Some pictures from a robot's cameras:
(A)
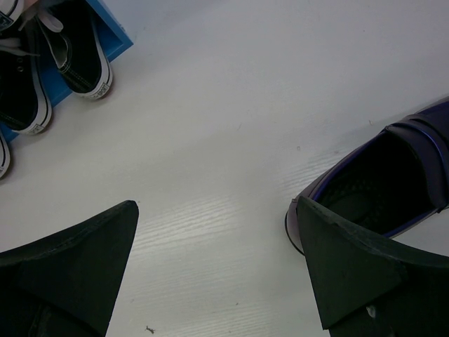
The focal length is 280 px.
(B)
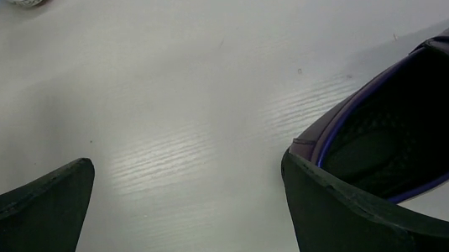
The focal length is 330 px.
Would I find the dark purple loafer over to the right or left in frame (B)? Right
